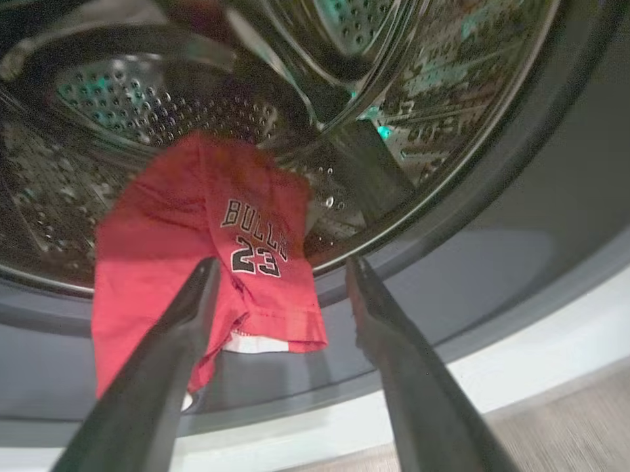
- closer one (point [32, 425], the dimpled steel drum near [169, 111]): point [32, 425]
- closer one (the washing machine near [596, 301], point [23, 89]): washing machine near [596, 301]
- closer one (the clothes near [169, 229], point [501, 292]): point [501, 292]
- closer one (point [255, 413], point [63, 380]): point [63, 380]
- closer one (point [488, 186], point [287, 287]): point [488, 186]
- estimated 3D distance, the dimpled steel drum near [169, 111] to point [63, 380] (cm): 34.4
